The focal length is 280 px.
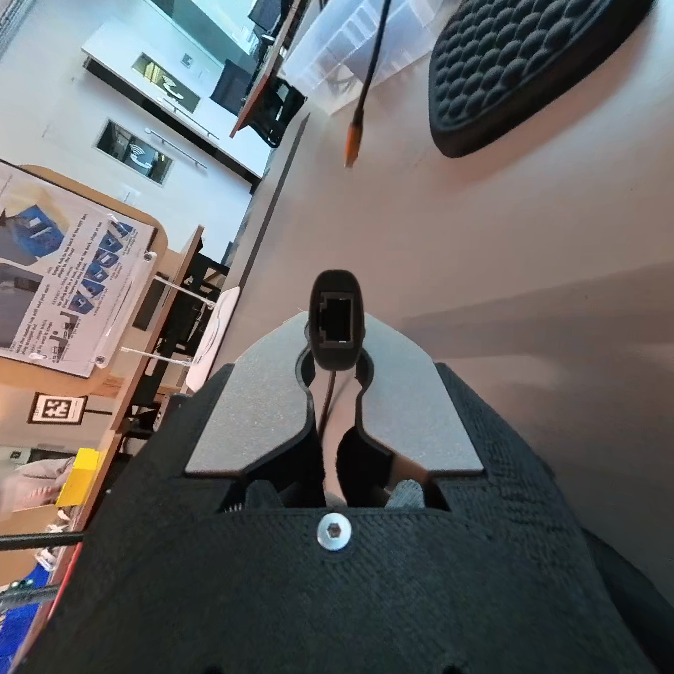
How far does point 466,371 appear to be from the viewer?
15.2 centimetres

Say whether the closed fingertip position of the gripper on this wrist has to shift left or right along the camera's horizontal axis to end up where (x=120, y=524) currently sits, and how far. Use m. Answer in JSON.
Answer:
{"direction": "left", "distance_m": 0.041}

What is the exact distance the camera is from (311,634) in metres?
0.039

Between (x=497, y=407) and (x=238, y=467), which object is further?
(x=497, y=407)

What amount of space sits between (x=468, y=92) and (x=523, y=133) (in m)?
0.060

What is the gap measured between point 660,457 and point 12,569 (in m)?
2.325

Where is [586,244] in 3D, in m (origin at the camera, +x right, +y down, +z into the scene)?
(0.114, -0.043, 0.130)

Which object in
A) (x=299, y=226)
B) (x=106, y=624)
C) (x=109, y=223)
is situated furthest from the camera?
(x=109, y=223)

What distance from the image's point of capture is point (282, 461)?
0.067m

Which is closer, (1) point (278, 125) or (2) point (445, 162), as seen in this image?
(2) point (445, 162)

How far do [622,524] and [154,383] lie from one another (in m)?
1.972

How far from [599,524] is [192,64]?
637.0cm

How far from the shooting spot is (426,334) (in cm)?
18.1

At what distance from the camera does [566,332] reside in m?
0.124

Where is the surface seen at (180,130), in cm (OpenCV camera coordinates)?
(-232.8, -308.2, 421.9)

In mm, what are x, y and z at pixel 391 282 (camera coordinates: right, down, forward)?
(44, -43, 224)

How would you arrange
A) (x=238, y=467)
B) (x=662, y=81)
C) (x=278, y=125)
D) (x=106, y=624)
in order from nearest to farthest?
(x=106, y=624)
(x=238, y=467)
(x=662, y=81)
(x=278, y=125)

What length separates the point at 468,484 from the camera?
0.060m

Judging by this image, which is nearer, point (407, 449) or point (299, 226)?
point (407, 449)

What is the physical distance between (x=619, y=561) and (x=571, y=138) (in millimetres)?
192

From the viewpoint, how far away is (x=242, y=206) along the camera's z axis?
4.807 m

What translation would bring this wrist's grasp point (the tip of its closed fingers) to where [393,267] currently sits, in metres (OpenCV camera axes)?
(0.046, -0.047, 0.086)

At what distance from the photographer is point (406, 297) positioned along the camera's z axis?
206 mm

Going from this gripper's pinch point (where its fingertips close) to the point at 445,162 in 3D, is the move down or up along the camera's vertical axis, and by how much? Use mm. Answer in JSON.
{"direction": "up", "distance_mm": 129}

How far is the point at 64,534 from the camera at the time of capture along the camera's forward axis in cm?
116.2

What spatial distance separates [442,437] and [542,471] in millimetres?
21

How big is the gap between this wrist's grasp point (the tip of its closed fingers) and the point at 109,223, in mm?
552
